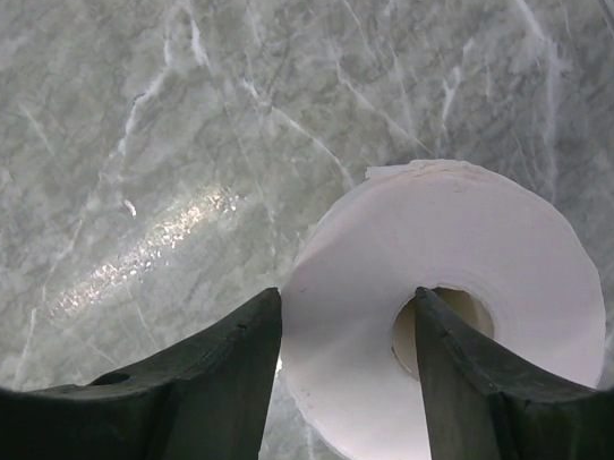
[INFO] the white roll sideways distance from gripper: 0.026 m to the right
[INFO] the white roll approach depth from fingertips: 0.013 m
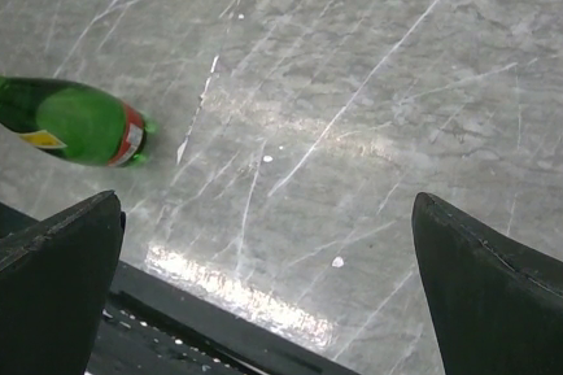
[INFO] the bottle seen at (75, 122) sideways distance from gripper: 0.162 m to the left
[INFO] the bottle seen at (75, 122) approach depth from fingertips: 0.189 m
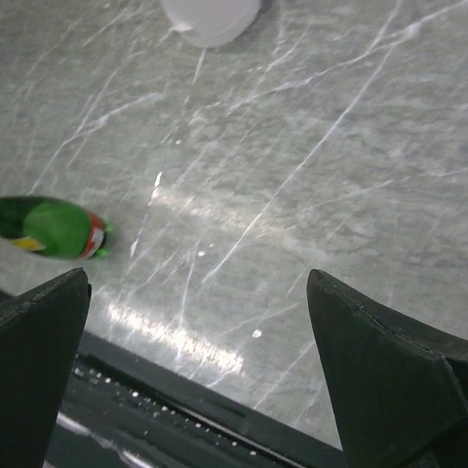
[INFO] the bottle seen at (52, 228) sideways distance from gripper: 0.158 m to the left
[INFO] the plain white roll approach depth from fingertips: 0.383 m
